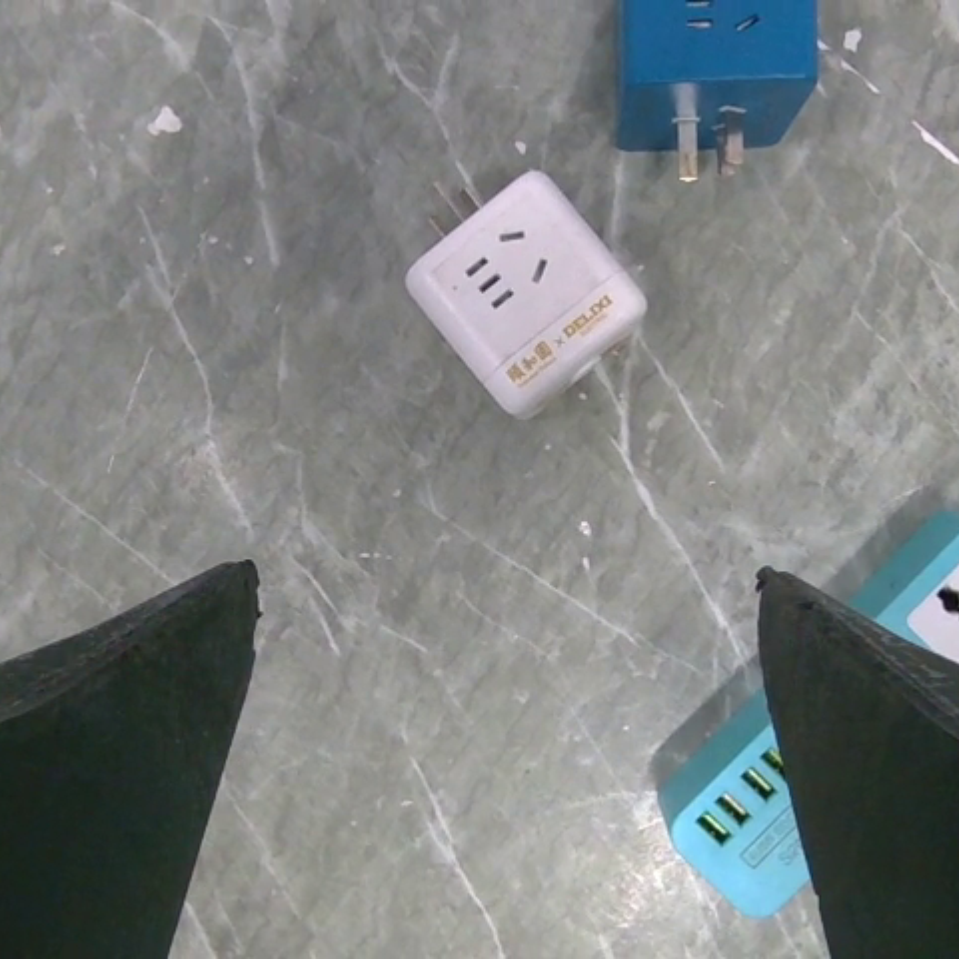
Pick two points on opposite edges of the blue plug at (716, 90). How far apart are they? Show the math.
Physical span ~ 6.1 cm
Opposite edges: (620, 90), (812, 90)
Span in pixels = 812 - 620 = 192 px
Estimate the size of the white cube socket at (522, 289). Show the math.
Physical span ~ 6.1 cm
Opposite edges: (463, 218), (588, 369)
Span in pixels = sqrt((588 - 463)**2 + (369 - 218)**2) = 196 px
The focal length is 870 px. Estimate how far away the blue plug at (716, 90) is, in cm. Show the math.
Distance from the camera = focal length * physical span / span in pixels = 870 * 6.1 / 192 = 27.6 cm
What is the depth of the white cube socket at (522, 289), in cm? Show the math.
Distance from the camera = focal length * physical span / span in pixels = 870 * 6.1 / 196 = 27.1 cm
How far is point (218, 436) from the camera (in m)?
0.33
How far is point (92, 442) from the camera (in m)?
0.33
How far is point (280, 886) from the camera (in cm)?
33.4
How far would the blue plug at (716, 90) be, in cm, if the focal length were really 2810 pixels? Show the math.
Distance from the camera = focal length * physical span / span in pixels = 2810 * 6.1 / 192 = 89.3 cm
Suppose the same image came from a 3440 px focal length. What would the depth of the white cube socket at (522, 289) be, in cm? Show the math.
Distance from the camera = focal length * physical span / span in pixels = 3440 * 6.1 / 196 = 107.1 cm
